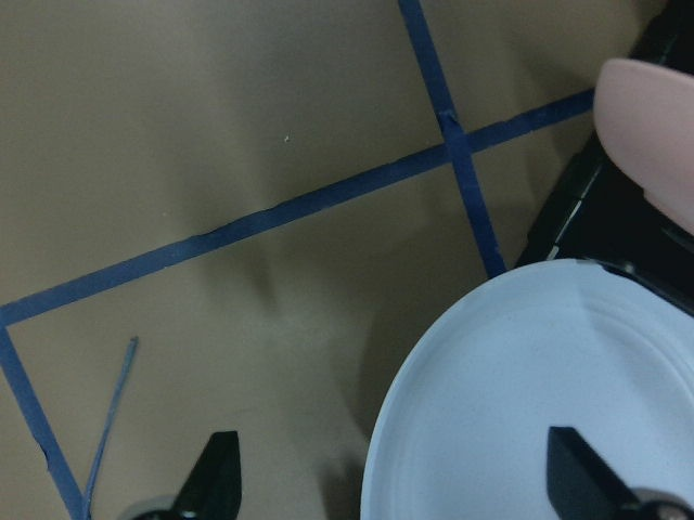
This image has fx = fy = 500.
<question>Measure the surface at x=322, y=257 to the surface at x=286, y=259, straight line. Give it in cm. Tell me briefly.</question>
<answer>Roughly 1.7 centimetres.</answer>
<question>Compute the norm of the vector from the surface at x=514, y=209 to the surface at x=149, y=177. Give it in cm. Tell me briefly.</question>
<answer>roughly 17.6 centimetres</answer>
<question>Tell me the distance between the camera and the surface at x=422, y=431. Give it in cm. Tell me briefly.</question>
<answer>About 23.0 centimetres from the camera.</answer>
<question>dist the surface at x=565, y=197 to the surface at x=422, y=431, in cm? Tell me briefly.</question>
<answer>Roughly 12.8 centimetres in a straight line.</answer>
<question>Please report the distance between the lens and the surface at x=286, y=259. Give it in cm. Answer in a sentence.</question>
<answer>The depth is 24.3 centimetres.</answer>
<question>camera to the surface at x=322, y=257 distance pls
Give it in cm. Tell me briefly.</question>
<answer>Looks like 24.4 centimetres.</answer>
